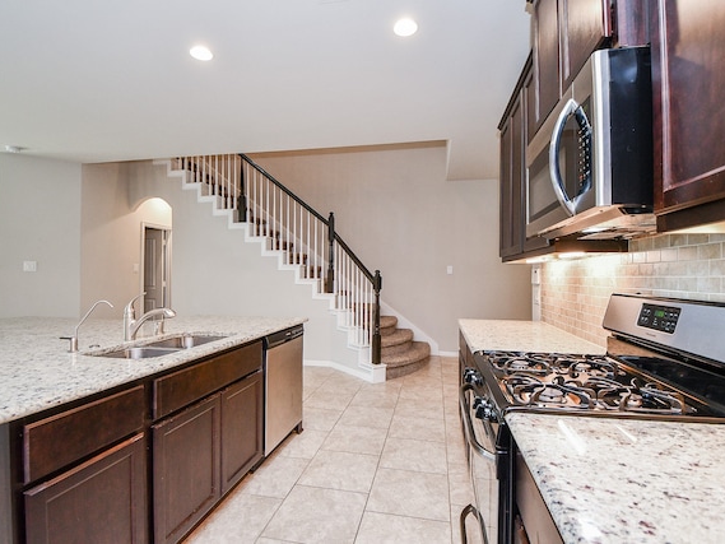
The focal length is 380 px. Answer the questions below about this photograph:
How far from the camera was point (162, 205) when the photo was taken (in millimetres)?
6464

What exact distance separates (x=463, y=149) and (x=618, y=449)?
3.75 meters

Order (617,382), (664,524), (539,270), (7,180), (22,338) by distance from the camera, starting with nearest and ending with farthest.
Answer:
(664,524) < (617,382) < (22,338) < (539,270) < (7,180)

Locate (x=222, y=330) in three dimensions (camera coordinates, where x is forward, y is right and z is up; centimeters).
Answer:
(237, -86, -36)

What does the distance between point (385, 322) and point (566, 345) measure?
10.6 ft

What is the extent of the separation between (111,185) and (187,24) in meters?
4.10

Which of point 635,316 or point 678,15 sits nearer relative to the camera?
point 678,15

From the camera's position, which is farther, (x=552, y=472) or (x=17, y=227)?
(x=17, y=227)

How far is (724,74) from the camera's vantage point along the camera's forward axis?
656 mm

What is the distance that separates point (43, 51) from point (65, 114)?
1127 mm

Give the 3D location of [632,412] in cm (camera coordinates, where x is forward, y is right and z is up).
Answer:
(98, 69, -36)

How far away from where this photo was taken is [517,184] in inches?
85.4

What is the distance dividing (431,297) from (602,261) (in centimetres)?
369

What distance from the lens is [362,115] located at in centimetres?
326

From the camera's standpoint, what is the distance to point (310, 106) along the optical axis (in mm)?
3077

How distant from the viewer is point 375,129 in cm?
358

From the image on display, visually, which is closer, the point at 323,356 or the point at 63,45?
the point at 63,45

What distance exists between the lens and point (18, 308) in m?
4.63

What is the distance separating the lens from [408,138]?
12.5 feet

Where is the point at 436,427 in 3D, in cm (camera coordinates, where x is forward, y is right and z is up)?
(306, 59, -124)

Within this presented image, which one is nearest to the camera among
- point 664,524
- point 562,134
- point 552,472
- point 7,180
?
point 664,524

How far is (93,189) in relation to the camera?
199 inches

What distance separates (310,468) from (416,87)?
8.79 feet
